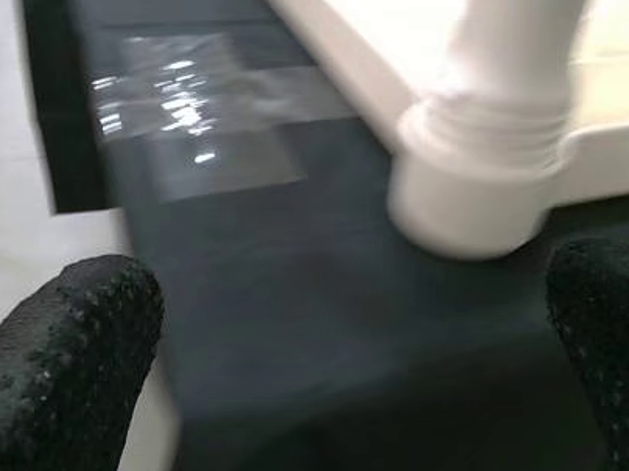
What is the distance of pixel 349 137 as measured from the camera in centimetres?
28.9

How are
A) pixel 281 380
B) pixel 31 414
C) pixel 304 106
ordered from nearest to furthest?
pixel 31 414 < pixel 281 380 < pixel 304 106

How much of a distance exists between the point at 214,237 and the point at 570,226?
138 mm

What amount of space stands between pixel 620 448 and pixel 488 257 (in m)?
0.151

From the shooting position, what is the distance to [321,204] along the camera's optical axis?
0.247 m

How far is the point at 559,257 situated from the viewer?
100 mm

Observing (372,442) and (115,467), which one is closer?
(115,467)

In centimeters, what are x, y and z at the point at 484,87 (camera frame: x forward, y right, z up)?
(19.7, 5.4, 4.7)

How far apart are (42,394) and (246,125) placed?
0.778ft

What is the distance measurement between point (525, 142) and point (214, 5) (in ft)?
0.877

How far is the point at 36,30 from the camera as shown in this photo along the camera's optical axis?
0.842m

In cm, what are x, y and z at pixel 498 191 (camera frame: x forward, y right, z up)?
(21.1, 6.2, 1.5)

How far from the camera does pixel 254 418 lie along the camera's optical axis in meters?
0.176

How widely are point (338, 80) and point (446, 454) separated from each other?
200mm

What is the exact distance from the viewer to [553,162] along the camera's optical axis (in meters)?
0.215

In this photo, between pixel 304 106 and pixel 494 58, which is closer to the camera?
pixel 494 58

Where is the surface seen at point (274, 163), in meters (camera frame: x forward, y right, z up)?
(0.267, -0.016, 0.031)

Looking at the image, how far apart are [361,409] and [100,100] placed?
201mm

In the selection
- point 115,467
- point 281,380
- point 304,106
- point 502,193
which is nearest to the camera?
point 115,467

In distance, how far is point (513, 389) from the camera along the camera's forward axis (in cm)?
20.4

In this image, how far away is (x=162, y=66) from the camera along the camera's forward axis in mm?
331

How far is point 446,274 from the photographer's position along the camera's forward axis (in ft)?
0.724

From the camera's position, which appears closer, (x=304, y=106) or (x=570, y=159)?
(x=570, y=159)
